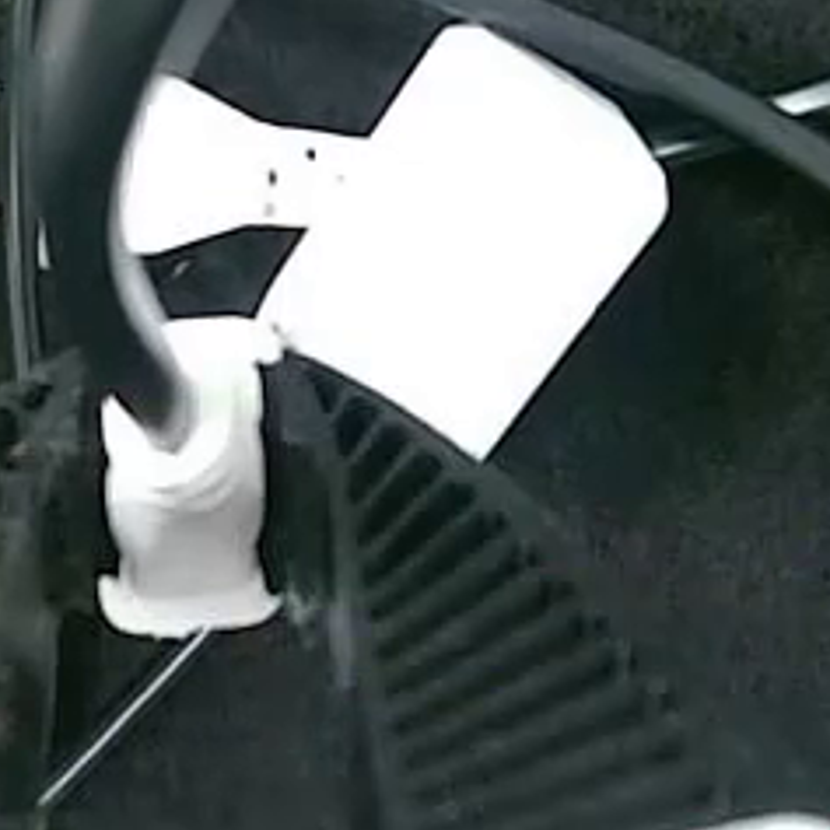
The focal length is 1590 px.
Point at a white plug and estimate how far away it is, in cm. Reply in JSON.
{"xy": [187, 548], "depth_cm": 12.4}
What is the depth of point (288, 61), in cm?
17.1
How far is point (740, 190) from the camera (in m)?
0.163
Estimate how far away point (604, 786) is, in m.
0.088
